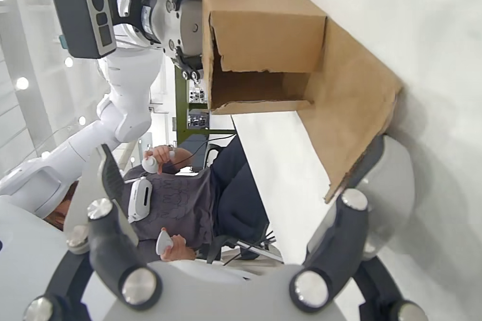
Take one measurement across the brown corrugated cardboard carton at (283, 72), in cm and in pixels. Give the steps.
Real span ~ 7.8 cm
Edges: (253, 112), (326, 17)
Span in pixels = sqrt((326 - 253)**2 + (112 - 17)**2) = 120 px
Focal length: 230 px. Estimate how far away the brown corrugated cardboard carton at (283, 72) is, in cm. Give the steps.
Depth = focal length * real span / span in pixels = 230 * 7.8 / 120 = 14.9 cm
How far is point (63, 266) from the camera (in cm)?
6.9
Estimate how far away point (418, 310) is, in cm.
6.1
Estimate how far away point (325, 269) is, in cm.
6.1
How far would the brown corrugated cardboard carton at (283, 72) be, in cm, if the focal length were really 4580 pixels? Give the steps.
Depth = focal length * real span / span in pixels = 4580 * 7.8 / 120 = 297.7 cm
